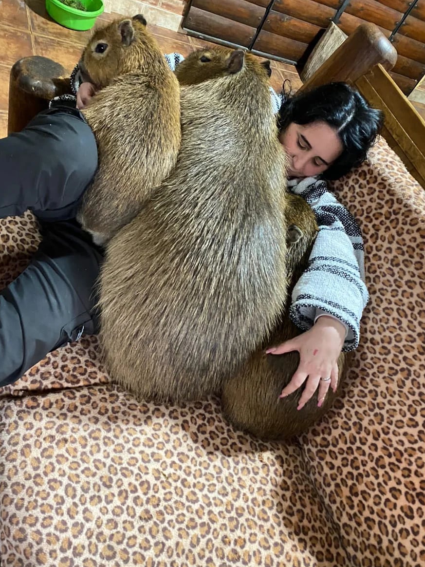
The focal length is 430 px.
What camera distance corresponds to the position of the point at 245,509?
3.38 feet

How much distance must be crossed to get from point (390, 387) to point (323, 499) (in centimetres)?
35

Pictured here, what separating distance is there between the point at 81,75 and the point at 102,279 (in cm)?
69

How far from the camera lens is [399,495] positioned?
39.4 inches

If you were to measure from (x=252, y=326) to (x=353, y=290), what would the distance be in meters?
0.33

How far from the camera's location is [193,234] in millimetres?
1040

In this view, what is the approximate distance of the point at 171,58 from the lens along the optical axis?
1.61 m

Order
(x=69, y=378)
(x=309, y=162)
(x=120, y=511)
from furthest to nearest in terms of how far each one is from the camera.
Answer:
(x=309, y=162) → (x=69, y=378) → (x=120, y=511)

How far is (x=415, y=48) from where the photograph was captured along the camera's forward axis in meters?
4.16

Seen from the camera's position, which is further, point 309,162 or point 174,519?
point 309,162

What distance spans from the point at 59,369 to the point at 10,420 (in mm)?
172

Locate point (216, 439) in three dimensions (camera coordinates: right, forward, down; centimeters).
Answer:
(1, 113, 42)

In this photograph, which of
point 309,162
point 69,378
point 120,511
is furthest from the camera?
point 309,162

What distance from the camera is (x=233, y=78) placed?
1266mm

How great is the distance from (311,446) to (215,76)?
1.13 m

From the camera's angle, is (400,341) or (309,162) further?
(309,162)

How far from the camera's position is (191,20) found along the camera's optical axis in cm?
339

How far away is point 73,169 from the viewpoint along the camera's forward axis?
3.27ft

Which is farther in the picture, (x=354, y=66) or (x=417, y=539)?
(x=354, y=66)

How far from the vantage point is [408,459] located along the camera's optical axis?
1.02 metres

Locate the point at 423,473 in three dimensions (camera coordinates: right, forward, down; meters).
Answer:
(0.51, 0.99, 0.45)

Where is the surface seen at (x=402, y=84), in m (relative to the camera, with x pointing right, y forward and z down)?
(1.96, 4.40, -2.04)

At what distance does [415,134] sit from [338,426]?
986mm
